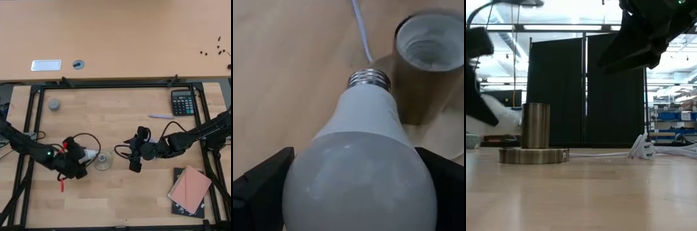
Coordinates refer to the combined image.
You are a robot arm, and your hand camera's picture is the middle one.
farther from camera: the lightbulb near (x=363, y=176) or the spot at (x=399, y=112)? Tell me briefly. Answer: The spot at (x=399, y=112), I'd say.
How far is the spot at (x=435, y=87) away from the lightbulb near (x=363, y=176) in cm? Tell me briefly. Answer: About 6.8 cm.
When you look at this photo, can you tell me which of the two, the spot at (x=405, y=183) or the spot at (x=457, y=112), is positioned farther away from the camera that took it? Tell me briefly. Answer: The spot at (x=457, y=112) is deeper.
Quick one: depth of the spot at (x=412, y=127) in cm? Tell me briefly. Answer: It's roughly 16.3 cm from the lens.
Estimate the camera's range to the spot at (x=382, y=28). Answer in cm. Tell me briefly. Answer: Close to 21.9 cm.
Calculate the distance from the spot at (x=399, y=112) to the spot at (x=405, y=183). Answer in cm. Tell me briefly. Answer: My estimate is 8.4 cm.
